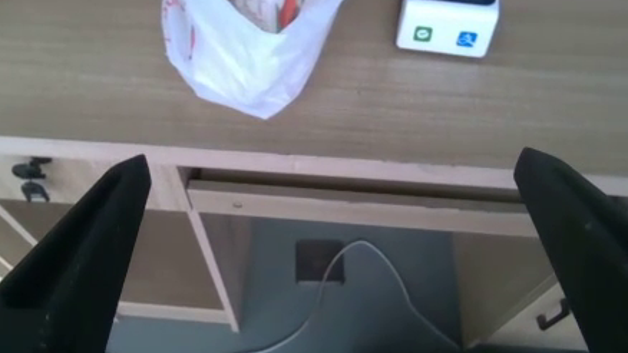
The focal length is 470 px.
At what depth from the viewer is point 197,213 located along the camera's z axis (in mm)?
595

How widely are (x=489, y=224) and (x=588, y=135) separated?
0.463 ft

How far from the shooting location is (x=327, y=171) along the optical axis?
0.445 meters

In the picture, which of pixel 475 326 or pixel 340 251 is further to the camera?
pixel 340 251

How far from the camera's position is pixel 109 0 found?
0.552 meters

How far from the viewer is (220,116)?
455 millimetres

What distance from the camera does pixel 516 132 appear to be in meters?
0.465

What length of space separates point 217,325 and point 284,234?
0.878 ft

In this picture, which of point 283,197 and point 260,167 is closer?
point 260,167

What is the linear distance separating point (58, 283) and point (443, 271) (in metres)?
1.122

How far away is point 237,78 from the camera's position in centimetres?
38.2

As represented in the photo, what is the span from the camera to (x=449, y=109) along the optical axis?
1.565 ft

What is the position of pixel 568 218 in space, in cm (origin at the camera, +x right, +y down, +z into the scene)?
(5.6, 0.9, 10.6)

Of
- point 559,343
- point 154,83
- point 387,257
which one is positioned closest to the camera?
point 154,83

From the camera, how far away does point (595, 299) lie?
97 millimetres

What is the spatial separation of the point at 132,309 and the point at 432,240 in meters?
0.712

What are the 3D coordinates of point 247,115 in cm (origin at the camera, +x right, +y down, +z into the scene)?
(-6.4, -5.8, 45.8)

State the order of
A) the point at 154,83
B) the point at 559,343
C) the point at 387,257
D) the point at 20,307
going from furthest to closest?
the point at 387,257 > the point at 559,343 > the point at 154,83 > the point at 20,307

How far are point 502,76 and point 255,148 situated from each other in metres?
0.272

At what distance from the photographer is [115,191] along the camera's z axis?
0.108 metres

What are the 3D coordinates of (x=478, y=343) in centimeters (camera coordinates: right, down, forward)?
(33.6, 34.3, 98.0)

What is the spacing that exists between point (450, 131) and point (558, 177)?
0.355m

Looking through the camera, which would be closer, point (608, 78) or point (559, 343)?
point (608, 78)
